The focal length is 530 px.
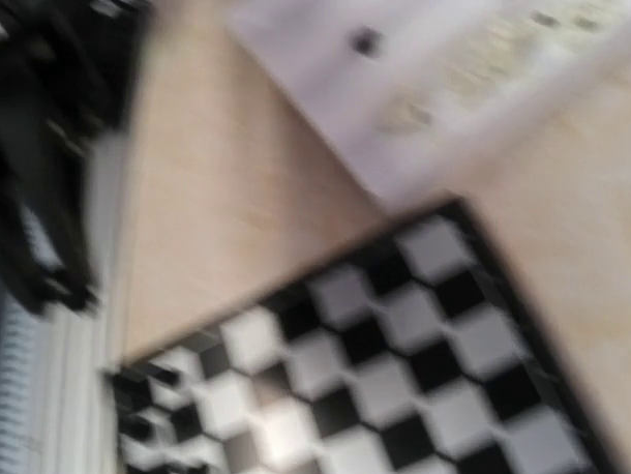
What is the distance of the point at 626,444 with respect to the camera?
0.803ft

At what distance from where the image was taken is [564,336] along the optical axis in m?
0.28

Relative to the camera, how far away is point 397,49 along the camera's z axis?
0.42 m

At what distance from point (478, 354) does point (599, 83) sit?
21.8cm

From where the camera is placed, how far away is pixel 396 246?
0.33m

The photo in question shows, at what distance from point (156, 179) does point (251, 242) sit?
126 mm

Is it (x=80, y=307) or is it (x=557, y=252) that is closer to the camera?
(x=80, y=307)

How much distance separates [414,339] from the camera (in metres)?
0.30

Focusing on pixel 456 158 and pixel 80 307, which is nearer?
pixel 80 307

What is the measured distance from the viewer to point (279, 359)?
1.050ft

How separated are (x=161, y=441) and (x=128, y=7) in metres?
0.48

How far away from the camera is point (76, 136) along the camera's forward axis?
221 millimetres

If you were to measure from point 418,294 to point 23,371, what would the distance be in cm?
33.7

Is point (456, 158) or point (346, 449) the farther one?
point (456, 158)

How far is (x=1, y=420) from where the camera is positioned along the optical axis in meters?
0.40

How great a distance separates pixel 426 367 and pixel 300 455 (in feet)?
0.29

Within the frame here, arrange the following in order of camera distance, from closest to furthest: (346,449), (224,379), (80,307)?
1. (80,307)
2. (346,449)
3. (224,379)

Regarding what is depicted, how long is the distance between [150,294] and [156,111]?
0.637 ft

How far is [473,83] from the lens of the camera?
14.88 inches

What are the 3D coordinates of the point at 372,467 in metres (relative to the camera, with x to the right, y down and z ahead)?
(0.031, 0.125, 0.272)

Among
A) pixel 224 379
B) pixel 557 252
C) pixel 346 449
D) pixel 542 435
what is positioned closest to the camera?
pixel 542 435

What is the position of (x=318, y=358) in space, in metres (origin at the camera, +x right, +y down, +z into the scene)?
(0.002, 0.073, 0.312)

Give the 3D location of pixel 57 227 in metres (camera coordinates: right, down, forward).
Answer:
(-0.096, -0.004, 0.185)
